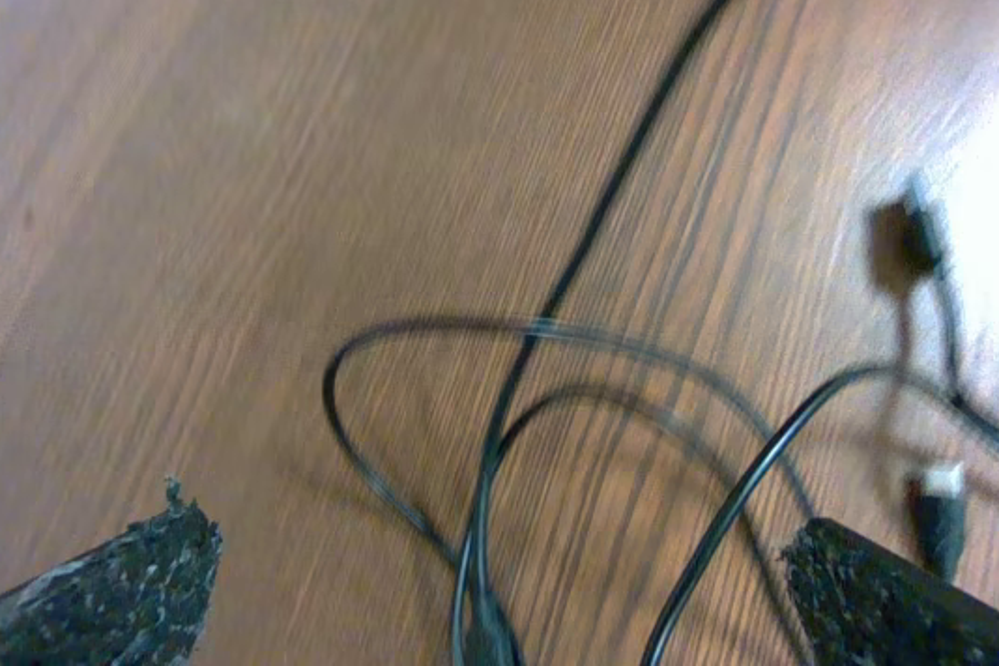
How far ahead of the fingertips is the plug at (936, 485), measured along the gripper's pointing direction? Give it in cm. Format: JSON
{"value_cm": 6.2}
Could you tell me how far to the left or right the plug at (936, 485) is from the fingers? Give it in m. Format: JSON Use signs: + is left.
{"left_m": -0.119}
